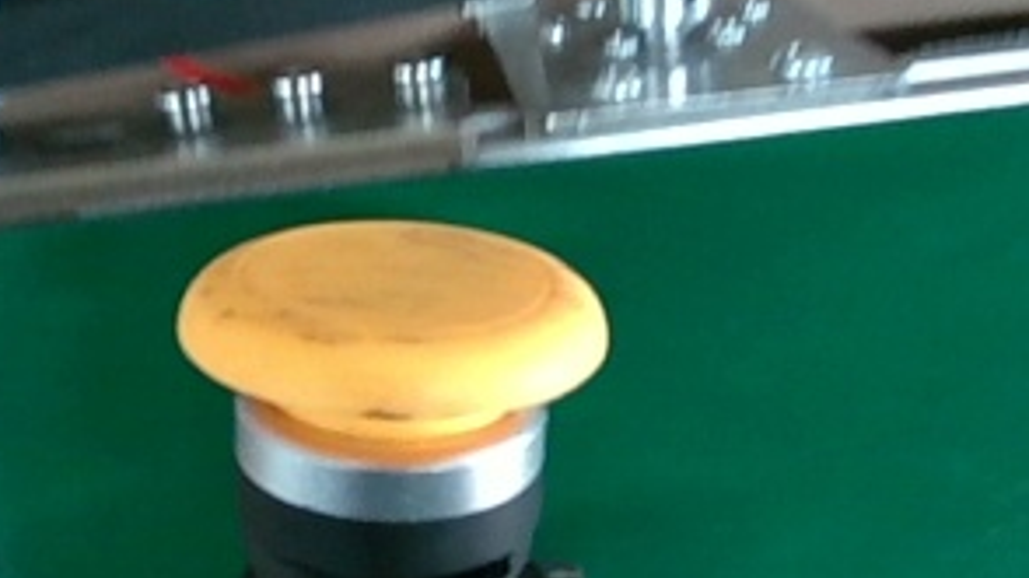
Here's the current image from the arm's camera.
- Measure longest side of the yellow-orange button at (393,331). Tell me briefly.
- Measured along its longest side, the yellow-orange button at (393,331) is about 3.8 centimeters.
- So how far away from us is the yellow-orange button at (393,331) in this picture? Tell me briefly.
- In camera coordinates, the yellow-orange button at (393,331) has a depth of 11.6 centimeters.
